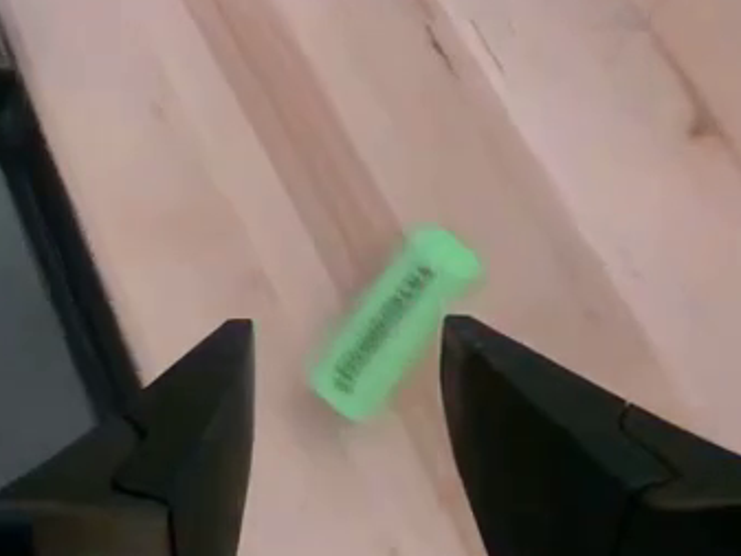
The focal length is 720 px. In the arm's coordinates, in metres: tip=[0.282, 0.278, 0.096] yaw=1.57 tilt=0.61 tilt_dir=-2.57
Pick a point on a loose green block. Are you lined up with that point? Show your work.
Loose green block: pixel (390, 321)
Going straight down, the gripper lands at: (457, 348)
Offset right in the image ≈ -0.017 m
Offset up in the image ≈ 0.008 m
Image right, in the arm's axes = (cos(yaw), sin(yaw)) = (cos(1.57), sin(1.57)) = (0.001, 1.000)
Image up, in the arm's axes = (-sin(yaw), cos(yaw)) = (-1.000, 0.001)
Move = offset right × image right + offset up × image up = -0.017 × (0.001, 1.000) + 0.008 × (-1.000, 0.001) = (-0.008, -0.017) m
New position = tip + move = (0.282, 0.278) + (-0.008, -0.017) = (0.274, 0.261) m
Distance to move = √((-0.008)² + (-0.017)²) = 0.019 m
Lined up (within 0.02 m)? 0.019 < 0.02, so yes
